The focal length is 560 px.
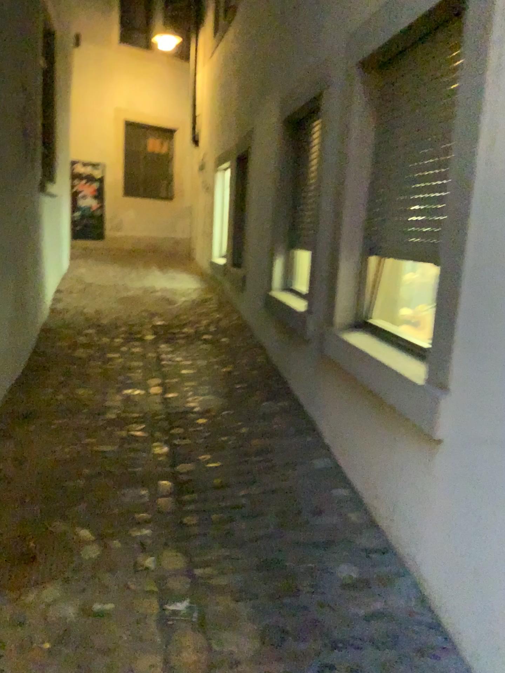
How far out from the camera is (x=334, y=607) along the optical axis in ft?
5.55

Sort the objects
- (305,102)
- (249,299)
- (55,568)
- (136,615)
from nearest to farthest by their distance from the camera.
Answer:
(136,615) < (55,568) < (305,102) < (249,299)

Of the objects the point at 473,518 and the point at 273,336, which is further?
the point at 273,336

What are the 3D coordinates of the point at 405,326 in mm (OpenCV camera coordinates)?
(574, -12, 2094)

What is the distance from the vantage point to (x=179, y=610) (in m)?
1.67

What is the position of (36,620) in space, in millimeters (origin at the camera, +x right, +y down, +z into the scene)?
(-604, 820, 1575)

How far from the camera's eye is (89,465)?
2.45 meters

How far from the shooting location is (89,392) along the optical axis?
328 centimetres

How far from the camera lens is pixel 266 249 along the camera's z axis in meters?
4.18

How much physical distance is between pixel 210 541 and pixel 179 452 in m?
0.71

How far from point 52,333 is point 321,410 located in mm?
2546

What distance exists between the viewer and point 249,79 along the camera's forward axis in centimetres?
478

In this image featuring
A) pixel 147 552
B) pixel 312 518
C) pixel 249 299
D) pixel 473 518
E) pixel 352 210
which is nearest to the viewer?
pixel 473 518

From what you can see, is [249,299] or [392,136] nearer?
[392,136]

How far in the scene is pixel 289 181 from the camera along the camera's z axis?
3611mm

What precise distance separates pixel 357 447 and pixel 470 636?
869mm

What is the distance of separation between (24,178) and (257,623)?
330cm

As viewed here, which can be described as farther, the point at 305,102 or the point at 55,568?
the point at 305,102

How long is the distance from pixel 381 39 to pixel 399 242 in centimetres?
78

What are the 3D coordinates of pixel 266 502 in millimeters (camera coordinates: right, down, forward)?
(57, 696, 2252)

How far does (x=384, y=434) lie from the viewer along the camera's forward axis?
2004 mm

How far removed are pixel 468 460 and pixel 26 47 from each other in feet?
12.1

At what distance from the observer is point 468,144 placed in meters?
1.50
